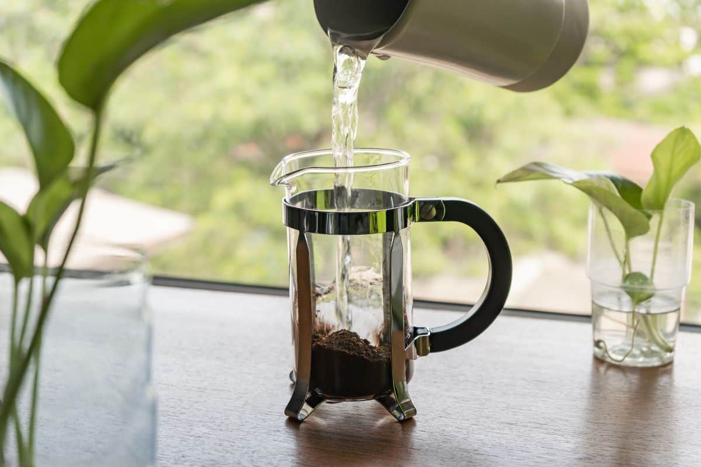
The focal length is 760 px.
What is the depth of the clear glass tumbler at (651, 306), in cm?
75.1
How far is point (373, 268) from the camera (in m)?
0.633
